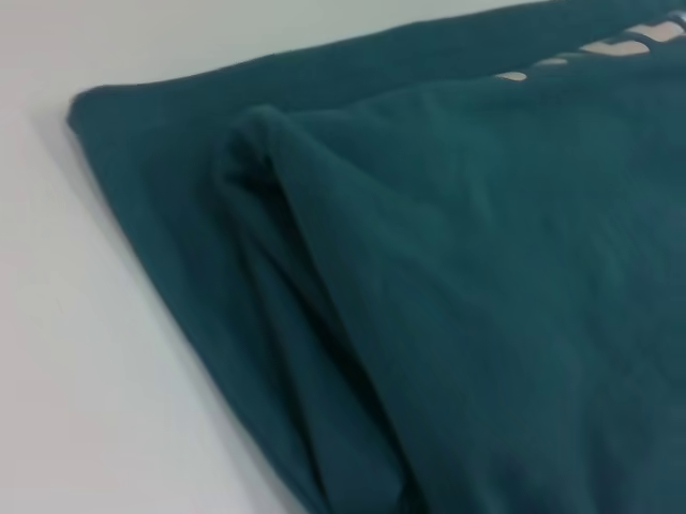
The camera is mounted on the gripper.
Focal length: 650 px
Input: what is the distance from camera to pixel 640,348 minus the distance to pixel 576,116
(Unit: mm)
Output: -57
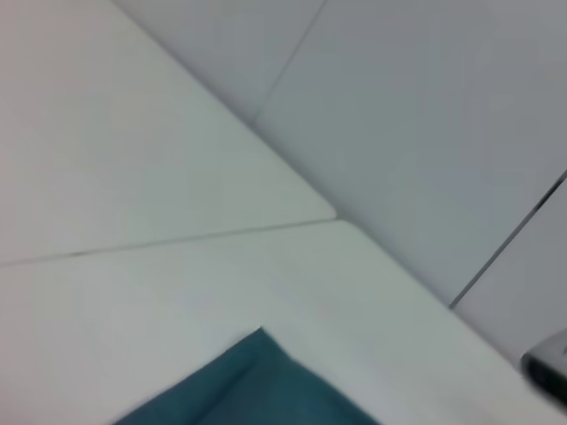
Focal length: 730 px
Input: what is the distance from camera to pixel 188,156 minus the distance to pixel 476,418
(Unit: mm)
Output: 130
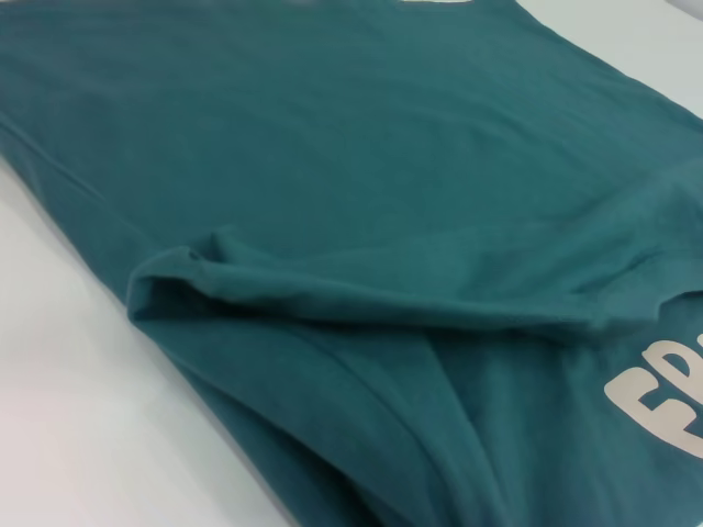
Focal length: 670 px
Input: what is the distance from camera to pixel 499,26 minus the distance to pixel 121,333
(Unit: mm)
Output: 359
